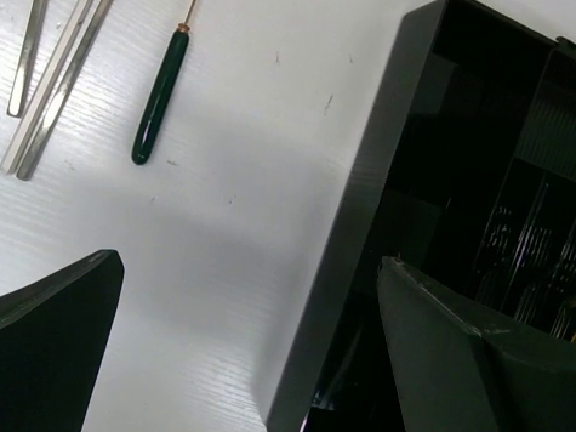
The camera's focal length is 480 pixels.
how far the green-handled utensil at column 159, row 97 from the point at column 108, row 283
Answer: Approximately 6.8 inches.
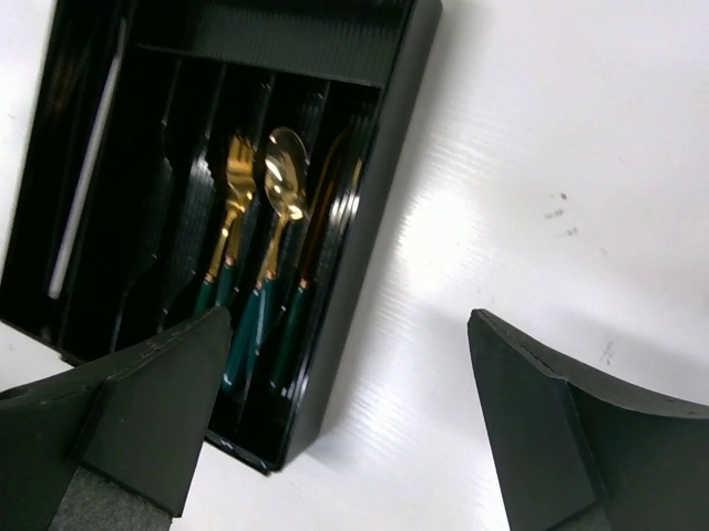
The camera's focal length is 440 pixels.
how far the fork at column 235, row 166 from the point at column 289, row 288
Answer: Approximately 3.8 inches.
